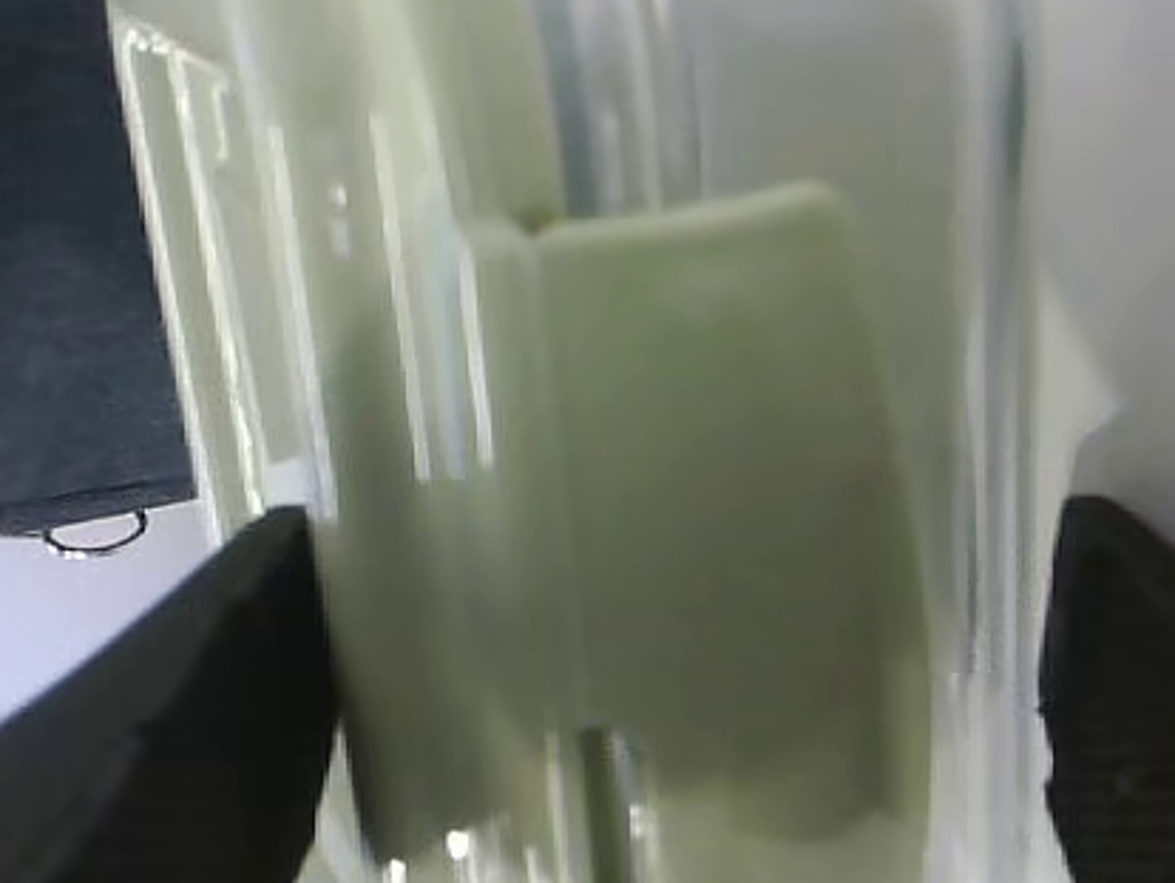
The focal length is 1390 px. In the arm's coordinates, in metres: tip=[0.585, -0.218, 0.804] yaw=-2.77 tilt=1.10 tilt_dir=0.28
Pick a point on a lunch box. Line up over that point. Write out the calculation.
Lunch box: pixel (640, 242)
Spot straight below the gripper: (686, 596)
Offset right in the picture ≈ 0.022 m, after correcting for the viewing angle (in raw pixels, the point is left of the landing spot)
Offset up in the picture ≈ 0.041 m
Picture right, in the arm's axes = (cos(yaw), sin(yaw)) = (cos(-2.77), sin(-2.77)) = (-0.932, -0.363)
Picture up, in the arm's axes = (-sin(yaw), cos(yaw)) = (0.363, -0.932)
Move = offset right · picture right + offset up · picture up = 0.022 · (-0.932, -0.363) + 0.041 · (0.363, -0.932) = (-0.006, -0.046) m
Target = tip + move = (0.585, -0.218) + (-0.006, -0.046) = (0.579, -0.264) m
Length of the move = √((-0.006)² + (-0.046)²) = 0.046 m
Already lined up (within 0.02 m)? 0.046 ≥ 0.02, so no
